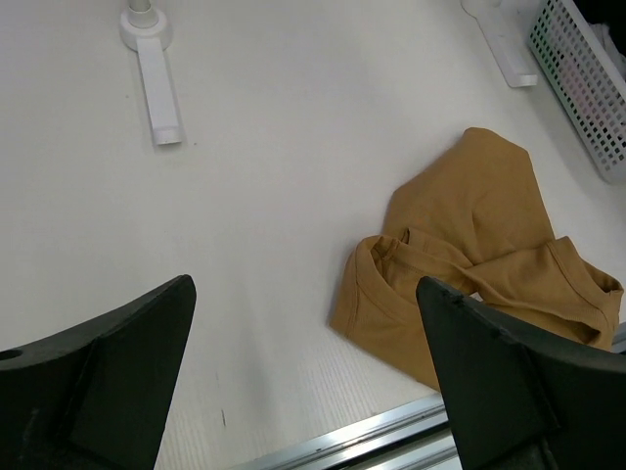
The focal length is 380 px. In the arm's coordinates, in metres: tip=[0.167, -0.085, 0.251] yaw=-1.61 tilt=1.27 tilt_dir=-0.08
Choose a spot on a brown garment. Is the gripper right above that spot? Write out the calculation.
Brown garment: at (468, 222)
Where the gripper would land: (277, 354)
Offset right in the picture ≈ 0.210 m
Offset up in the picture ≈ 0.148 m
Picture right, in the arm's axes = (cos(yaw), sin(yaw)) = (cos(-1.61), sin(-1.61)) = (-0.039, -0.999)
Picture up, in the arm's axes = (-sin(yaw), cos(yaw)) = (0.999, -0.039)
Move = offset right * picture right + offset up * picture up = 0.210 * (-0.039, -0.999) + 0.148 * (0.999, -0.039) = (0.140, -0.216) m
Target = tip + move = (0.167, -0.085) + (0.140, -0.216) = (0.307, -0.301) m
Length of the move = sqrt(0.140^2 + (-0.216)^2) = 0.257 m
Lined up (within 0.02 m)? 0.257 >= 0.02, so no
